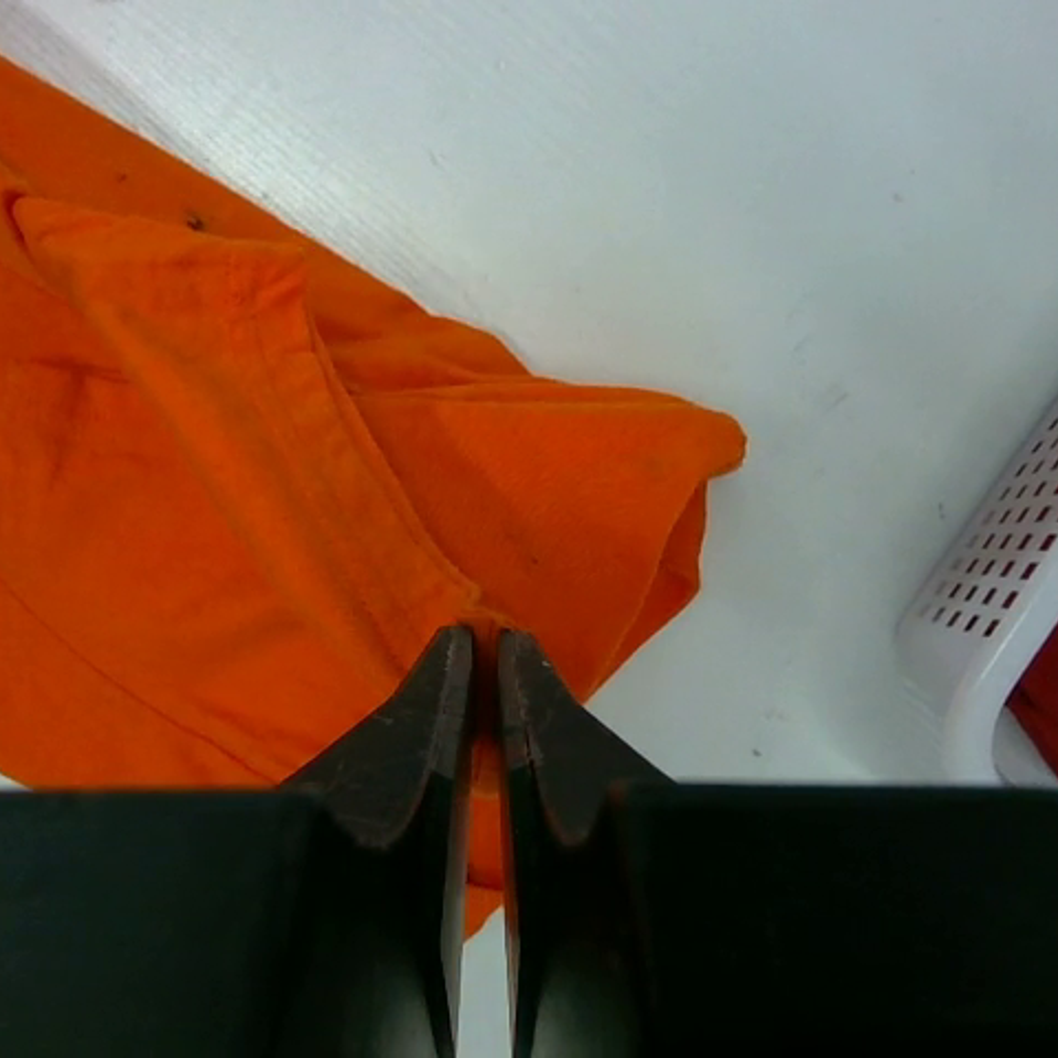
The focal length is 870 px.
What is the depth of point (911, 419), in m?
0.33
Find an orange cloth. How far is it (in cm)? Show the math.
Pixel: (150, 483)
Endpoints: (2, 771), (277, 223)
Span in pixels = √((277 − 2)² + (771 − 223)²) = 613 px
Real span ≈ 21.9 cm
Depth = focal length × real span / span in pixels = 870 × 21.9 / 613 = 31.1 cm
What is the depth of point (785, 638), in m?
0.34
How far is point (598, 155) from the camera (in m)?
0.31
